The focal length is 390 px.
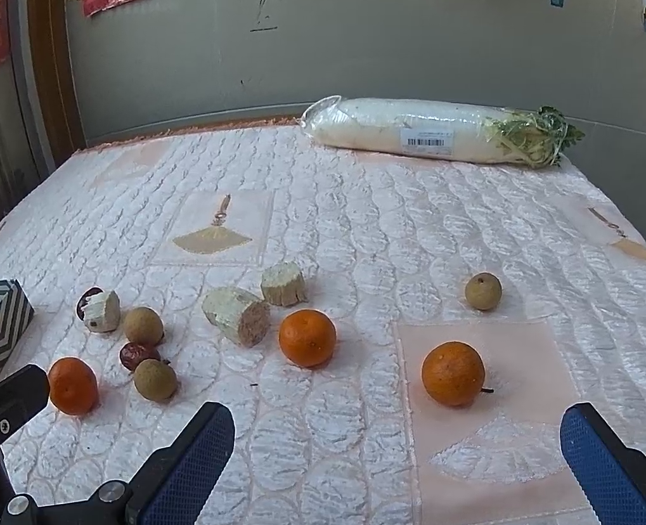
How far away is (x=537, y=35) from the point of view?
0.587 m

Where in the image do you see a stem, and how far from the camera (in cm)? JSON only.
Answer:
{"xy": [487, 390], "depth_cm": 18.9}

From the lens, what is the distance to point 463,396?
6.80 inches

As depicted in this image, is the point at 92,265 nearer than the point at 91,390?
No

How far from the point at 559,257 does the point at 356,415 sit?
0.218 metres

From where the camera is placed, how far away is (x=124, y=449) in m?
0.177

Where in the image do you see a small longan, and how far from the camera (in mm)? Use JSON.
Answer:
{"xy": [484, 290], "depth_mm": 231}

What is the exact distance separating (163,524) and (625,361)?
0.257m

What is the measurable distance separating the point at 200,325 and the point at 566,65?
805mm

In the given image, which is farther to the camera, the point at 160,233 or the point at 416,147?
the point at 416,147

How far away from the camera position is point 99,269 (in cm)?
31.3

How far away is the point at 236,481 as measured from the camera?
16.2cm

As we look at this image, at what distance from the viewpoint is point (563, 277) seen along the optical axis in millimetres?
258

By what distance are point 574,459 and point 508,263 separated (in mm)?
216

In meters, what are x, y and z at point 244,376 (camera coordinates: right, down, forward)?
(-0.046, 0.064, 0.215)

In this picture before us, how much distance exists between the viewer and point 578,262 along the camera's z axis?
270 mm

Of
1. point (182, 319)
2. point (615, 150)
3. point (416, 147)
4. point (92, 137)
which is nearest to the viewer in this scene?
point (182, 319)

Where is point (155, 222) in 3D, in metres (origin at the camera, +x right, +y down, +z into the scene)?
(-0.171, -0.043, 0.371)

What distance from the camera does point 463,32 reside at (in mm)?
611
